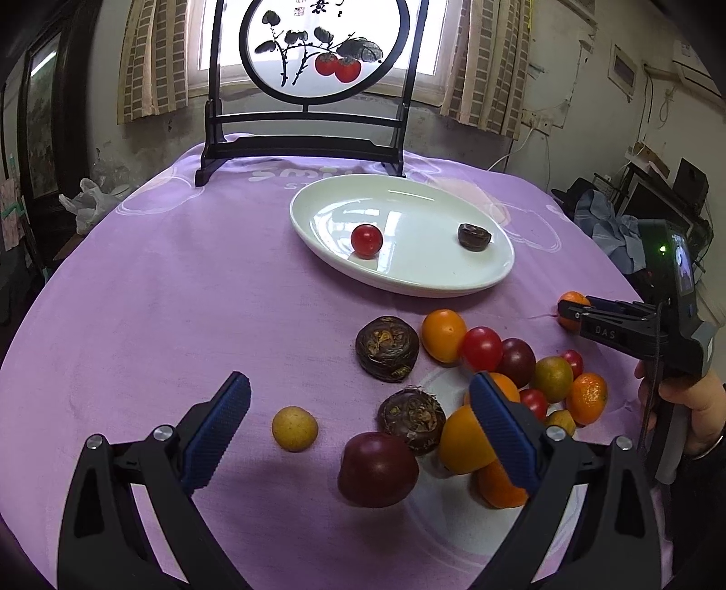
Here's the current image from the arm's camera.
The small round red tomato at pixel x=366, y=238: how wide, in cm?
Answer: About 3.1 cm, judging by the image.
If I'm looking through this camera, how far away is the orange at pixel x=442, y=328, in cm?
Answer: I'd say 18.8 cm.
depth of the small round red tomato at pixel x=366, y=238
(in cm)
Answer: The small round red tomato at pixel x=366, y=238 sits about 25.6 cm away.
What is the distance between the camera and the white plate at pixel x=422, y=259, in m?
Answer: Approximately 0.284 m.
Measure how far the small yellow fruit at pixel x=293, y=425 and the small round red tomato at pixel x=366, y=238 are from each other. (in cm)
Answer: Straight line: 17.9 cm.
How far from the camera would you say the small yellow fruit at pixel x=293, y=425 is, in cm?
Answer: 13.2 cm.
